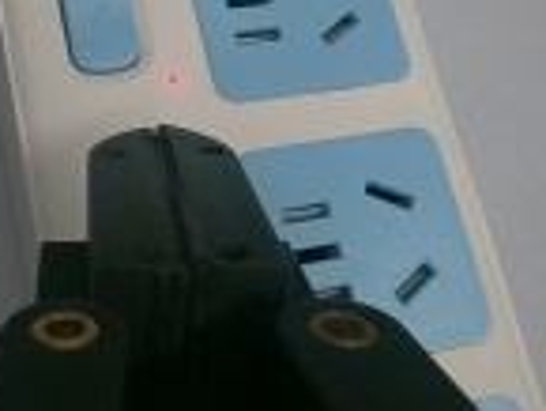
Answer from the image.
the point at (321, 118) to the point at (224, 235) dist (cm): 5.6
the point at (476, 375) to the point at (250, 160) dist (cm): 4.6
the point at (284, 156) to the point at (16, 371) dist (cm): 7.3
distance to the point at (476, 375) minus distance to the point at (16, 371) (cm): 6.9
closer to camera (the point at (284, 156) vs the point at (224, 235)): point at (224, 235)
